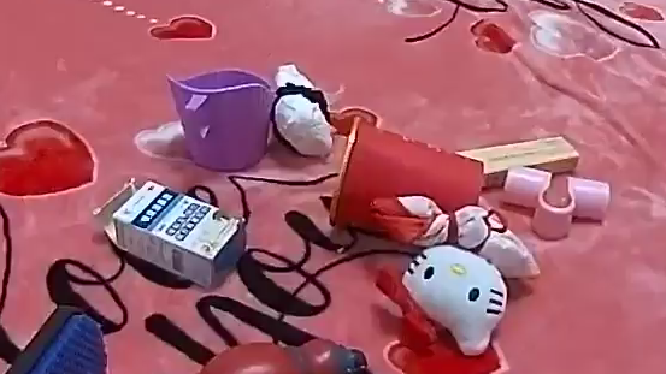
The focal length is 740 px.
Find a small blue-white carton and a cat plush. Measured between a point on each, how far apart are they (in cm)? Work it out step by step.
Small blue-white carton: pixel (175, 231), depth ≈ 38.8 cm
Cat plush: pixel (458, 297), depth ≈ 36.7 cm
Offset in the image plane ≈ 15.4 cm
Depth offset = 38.8 - 36.7 = 2.1 cm
Total distance = √(offset in the image plane² + depth offset²) = √(15.4² + 2.1²) = 15.5 cm
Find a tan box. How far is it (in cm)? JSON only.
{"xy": [524, 156], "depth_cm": 49.9}
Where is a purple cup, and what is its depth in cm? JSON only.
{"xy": [223, 117], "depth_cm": 45.6}
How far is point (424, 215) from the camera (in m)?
0.390
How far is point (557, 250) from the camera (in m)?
0.440
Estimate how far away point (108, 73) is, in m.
0.578
